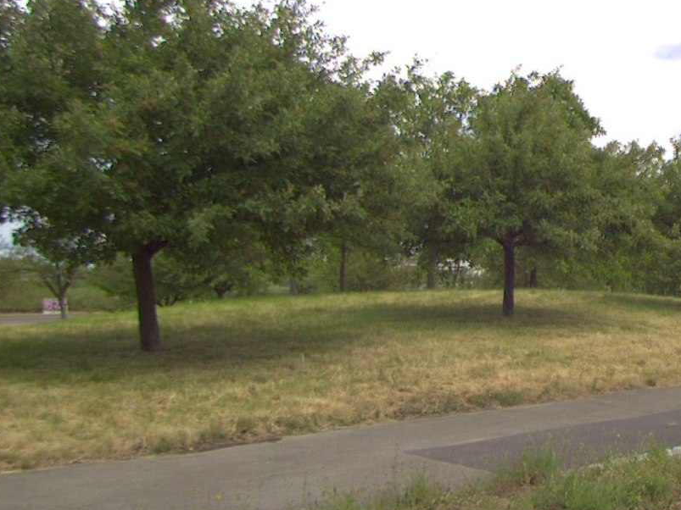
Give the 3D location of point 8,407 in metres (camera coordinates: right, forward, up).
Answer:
(-3.19, 8.99, -1.46)

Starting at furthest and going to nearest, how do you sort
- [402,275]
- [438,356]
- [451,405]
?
[402,275] > [438,356] > [451,405]

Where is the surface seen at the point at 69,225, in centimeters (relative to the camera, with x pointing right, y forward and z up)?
(-317, 1096, 32)

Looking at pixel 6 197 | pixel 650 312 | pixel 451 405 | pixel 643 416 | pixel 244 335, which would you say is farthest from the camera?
pixel 650 312

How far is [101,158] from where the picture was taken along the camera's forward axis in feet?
34.6

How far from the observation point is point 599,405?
9.96 metres

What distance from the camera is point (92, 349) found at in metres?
13.8

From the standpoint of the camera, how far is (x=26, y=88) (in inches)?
421

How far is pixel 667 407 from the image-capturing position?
31.7ft

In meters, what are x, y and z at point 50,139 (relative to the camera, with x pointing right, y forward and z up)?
(-3.64, 11.84, 1.41)

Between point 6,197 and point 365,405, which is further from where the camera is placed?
point 6,197

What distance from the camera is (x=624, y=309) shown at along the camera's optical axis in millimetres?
20756

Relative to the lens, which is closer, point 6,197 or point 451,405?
point 451,405

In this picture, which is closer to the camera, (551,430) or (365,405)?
(551,430)

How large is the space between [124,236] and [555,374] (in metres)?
5.88

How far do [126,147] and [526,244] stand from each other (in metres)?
12.5

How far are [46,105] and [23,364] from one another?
335 centimetres

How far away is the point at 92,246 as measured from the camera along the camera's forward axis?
35.3 ft

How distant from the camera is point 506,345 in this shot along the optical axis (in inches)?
556

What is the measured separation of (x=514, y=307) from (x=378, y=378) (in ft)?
26.3

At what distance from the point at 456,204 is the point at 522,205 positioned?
1.26m

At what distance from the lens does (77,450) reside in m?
7.47

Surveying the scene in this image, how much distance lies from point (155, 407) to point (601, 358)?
24.1 feet
